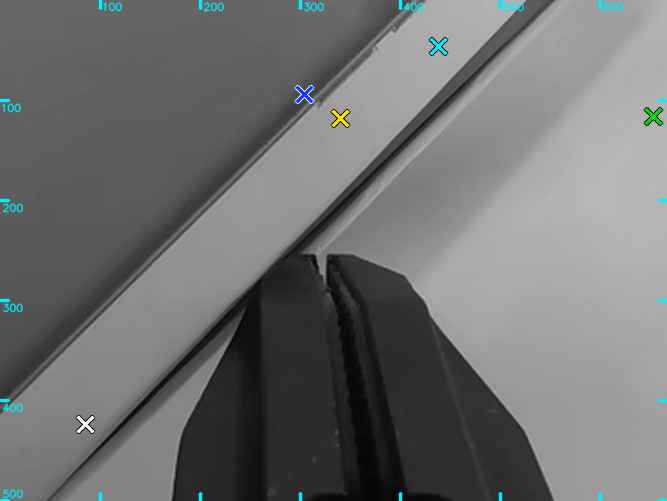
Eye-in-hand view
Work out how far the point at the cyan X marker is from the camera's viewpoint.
Roughly 0.090 m.
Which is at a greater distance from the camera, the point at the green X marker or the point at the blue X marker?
Probably the point at the green X marker.
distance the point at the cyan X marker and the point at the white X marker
The distance is about 0.061 m.
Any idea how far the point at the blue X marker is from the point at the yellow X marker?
I'd say 0.006 m.
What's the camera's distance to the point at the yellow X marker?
It's 0.085 m away.
